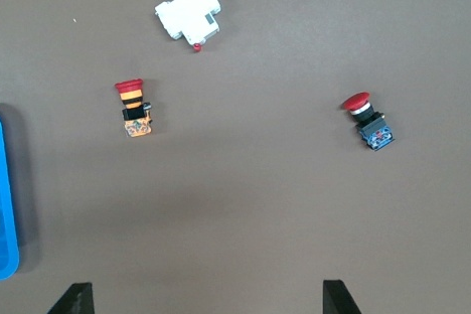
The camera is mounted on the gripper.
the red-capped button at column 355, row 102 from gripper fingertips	0.425 m
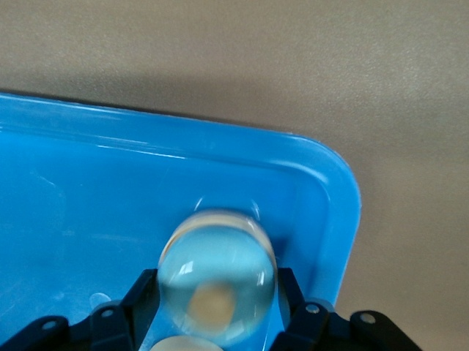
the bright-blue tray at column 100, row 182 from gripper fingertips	0.089 m
